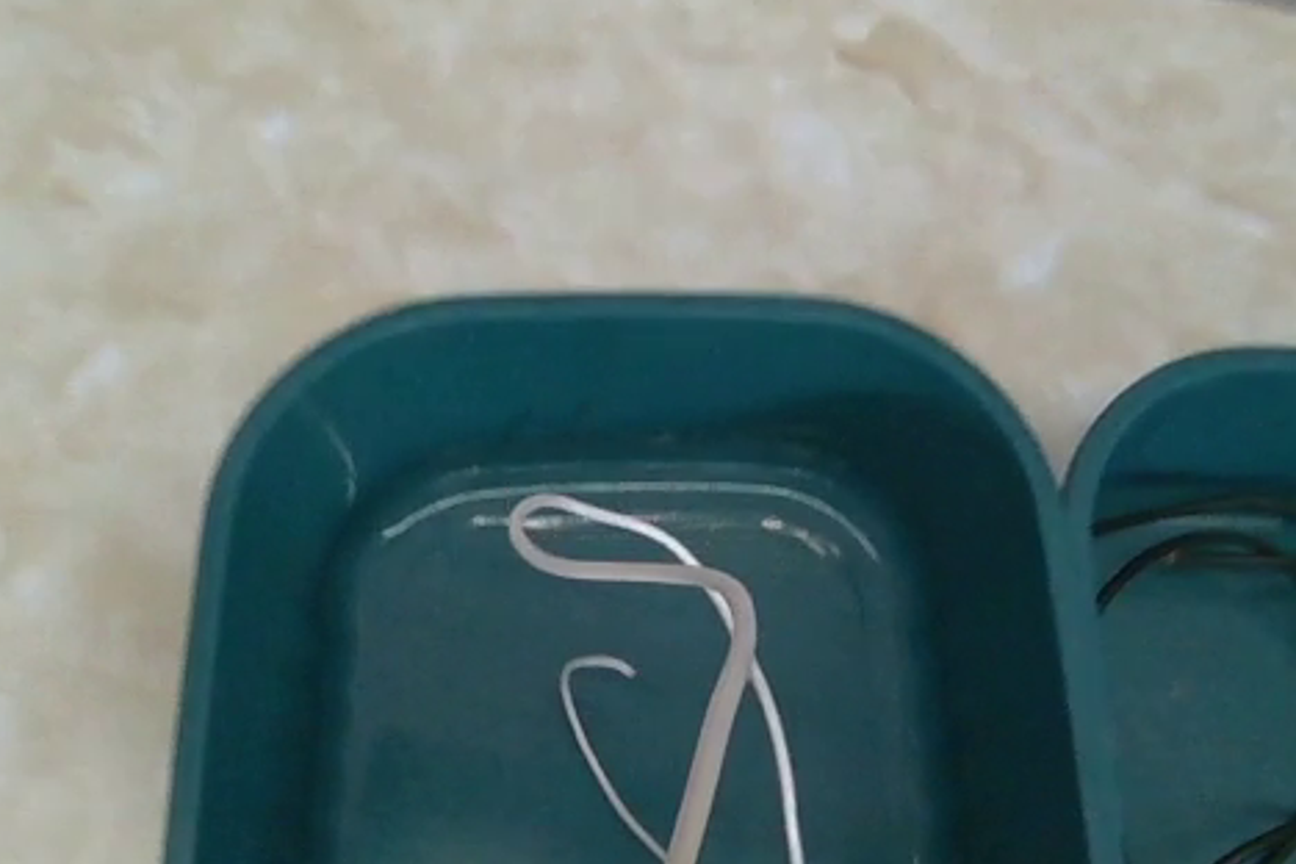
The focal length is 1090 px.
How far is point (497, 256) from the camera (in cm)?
29.8
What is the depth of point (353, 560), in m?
0.251
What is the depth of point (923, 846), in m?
0.250
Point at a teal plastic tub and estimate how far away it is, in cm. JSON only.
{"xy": [383, 793], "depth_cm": 24.7}
